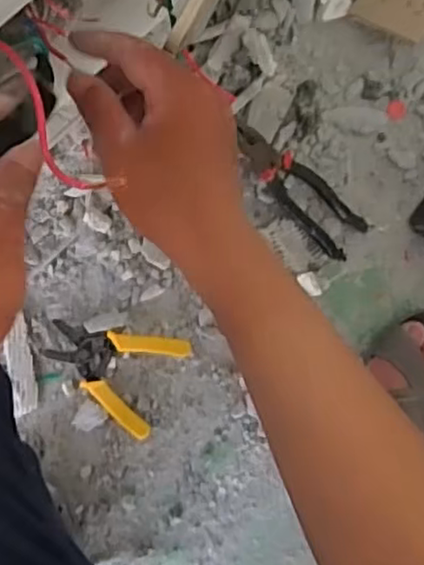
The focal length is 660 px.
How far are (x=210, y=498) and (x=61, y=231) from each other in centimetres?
33.3

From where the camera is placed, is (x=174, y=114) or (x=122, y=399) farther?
(x=122, y=399)

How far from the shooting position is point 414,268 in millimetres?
756

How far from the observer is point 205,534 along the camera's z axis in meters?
0.747

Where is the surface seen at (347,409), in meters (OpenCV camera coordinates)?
(0.063, 0.058, 0.317)

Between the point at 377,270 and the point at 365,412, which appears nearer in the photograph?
the point at 365,412

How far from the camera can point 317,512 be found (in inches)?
13.11

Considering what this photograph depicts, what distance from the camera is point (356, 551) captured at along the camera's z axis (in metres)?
0.318

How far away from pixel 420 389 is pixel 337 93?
1.088 ft

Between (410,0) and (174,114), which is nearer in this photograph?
(174,114)

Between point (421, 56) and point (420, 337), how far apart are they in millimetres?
320

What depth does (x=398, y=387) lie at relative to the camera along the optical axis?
70.5 centimetres

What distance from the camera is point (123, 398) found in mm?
712

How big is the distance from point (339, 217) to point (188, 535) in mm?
384

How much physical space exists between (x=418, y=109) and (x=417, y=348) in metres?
0.271

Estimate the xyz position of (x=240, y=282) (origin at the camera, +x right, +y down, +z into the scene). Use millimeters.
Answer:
(14, -1, 331)

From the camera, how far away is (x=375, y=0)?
0.713m

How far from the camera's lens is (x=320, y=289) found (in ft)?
2.385

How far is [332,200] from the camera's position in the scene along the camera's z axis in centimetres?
72.8

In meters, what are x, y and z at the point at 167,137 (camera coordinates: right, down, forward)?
(-0.022, -0.072, 0.318)

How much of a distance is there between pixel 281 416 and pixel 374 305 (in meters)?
0.437
